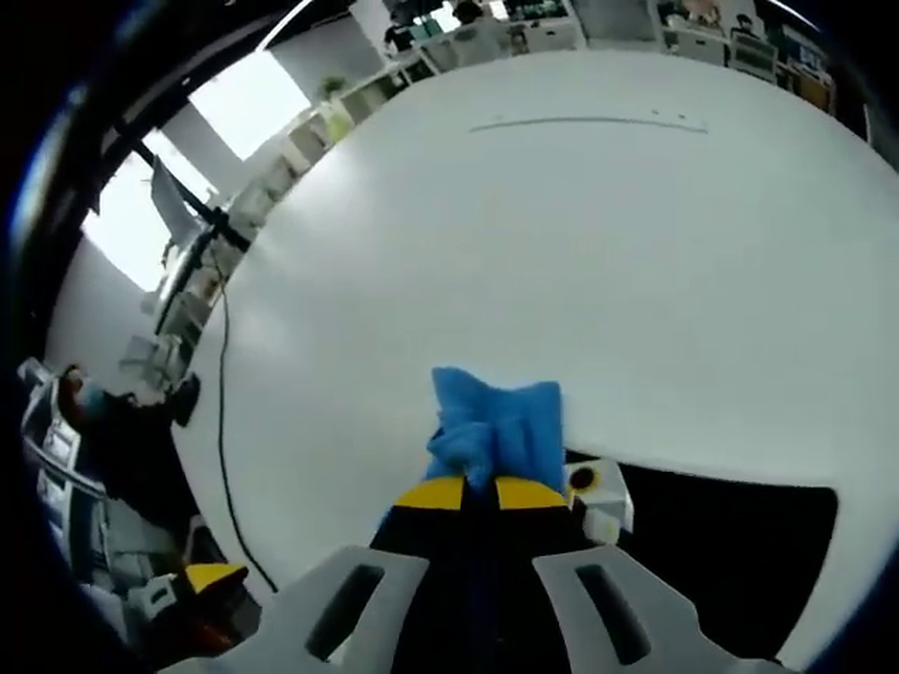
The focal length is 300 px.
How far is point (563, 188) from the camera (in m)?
0.203
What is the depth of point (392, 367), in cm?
18.5
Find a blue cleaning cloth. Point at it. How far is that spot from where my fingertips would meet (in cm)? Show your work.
Where the fingertips would meet: at (488, 463), depth ≈ 12.8 cm
Blue cleaning cloth: at (497, 431), depth ≈ 11.0 cm
Forward = object depth - fingertip depth = 11.0 - 12.8 = -1.8 cm
Right of the fingertips ≈ 0.2 cm
Down from the fingertips ≈ -2.1 cm
Straight-line distance = sqrt(forward^2 + right^2 + down^2) = sqrt((-1.8)^2 + 0.2^2 + (-2.1)^2) = 2.8 cm
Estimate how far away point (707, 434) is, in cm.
10.1
